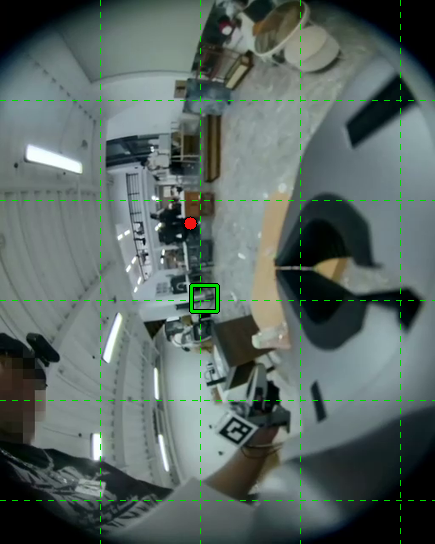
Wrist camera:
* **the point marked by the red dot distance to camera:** 4.50 metres
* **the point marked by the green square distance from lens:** 4.38 metres
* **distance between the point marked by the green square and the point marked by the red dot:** 2.74 metres
